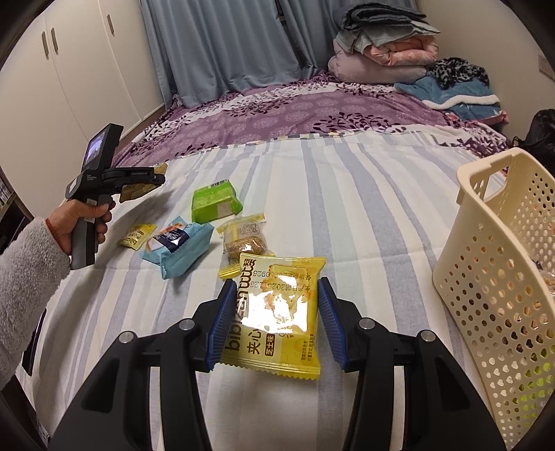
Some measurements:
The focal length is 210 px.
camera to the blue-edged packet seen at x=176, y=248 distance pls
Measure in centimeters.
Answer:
Approx. 20.0cm
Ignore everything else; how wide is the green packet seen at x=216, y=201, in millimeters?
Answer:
Approx. 61mm
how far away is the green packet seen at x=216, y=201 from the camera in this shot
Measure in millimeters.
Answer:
Approx. 261mm
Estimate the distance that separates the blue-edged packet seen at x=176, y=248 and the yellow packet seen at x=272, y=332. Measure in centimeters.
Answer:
Approx. 14.5cm
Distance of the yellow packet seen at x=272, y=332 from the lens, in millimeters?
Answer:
Approx. 100mm
